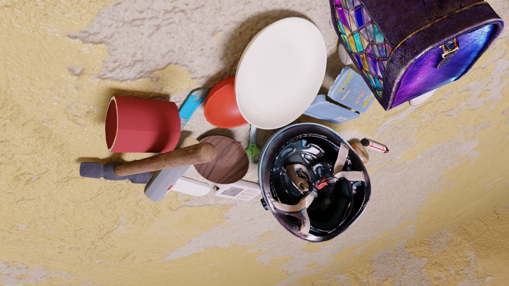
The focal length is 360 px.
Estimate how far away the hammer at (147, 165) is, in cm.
59.2
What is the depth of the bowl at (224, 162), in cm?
74.9
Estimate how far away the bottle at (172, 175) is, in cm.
72.3
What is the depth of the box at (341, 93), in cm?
72.0
